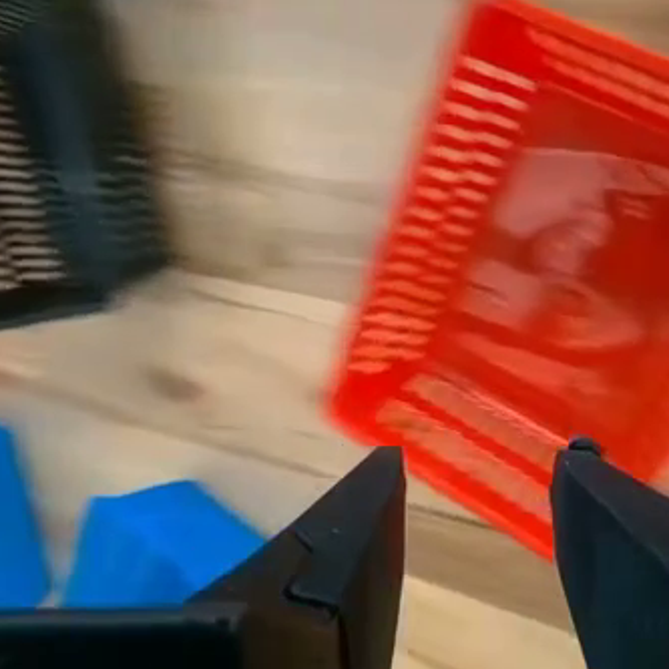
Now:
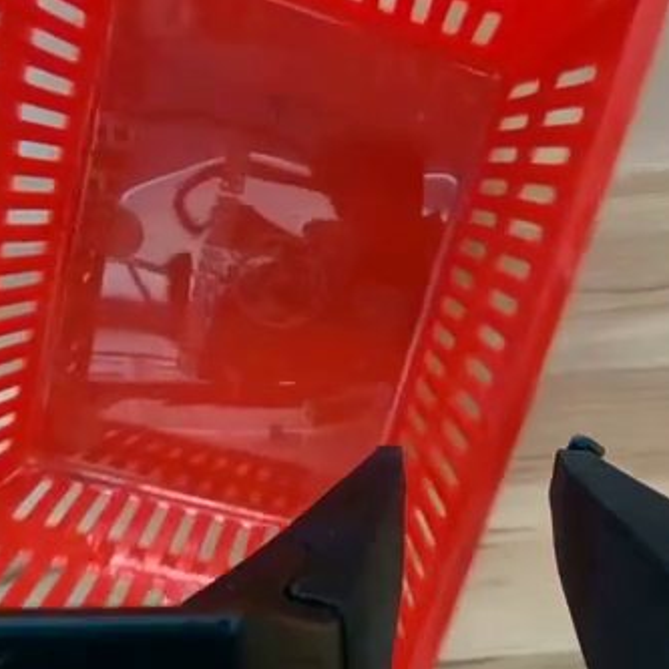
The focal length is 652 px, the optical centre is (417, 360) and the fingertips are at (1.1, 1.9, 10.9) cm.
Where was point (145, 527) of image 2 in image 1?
[470, 415]
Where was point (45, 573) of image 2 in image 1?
[419, 423]
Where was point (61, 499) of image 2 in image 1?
[430, 385]
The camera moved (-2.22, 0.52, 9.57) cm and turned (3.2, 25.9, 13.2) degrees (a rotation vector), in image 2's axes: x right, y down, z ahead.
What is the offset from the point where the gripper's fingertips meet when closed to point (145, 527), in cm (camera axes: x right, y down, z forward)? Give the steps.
Same point in image 1: (470, 415)
Lens distortion: small
Corrected for the turn = (470, 415) rotated by (-3.2, -25.9, -13.2) degrees = (183, 478)
Disparity in y = 478 - 527 = -49 px
Pixels from centre = 478 - 360 = 118 px
Depth = (focal length * move down - pixels from centre * move ahead) / disparity = (652 * 0.52 - 118 * 9.57) / (-49) = (339.04 - 1129.26) / (-49) = -790.22 / (-49) = 16.1 cm
Right of the camera = (x - centre x) * depth / focal length = (145 - 417) * 16.1 / 652 = -6.7 cm
Down from the camera = (y - centre y) * depth / focal length = (527 - 360) * 16.1 / 652 = 4.1 cm
From the fingertips = (right, down, depth) - fingertips = (-6.7, 4.1, 16.1) - (1.1, 1.9, 10.9) = (-7.8, 2.2, 5.2) cm
Between the fingers? no
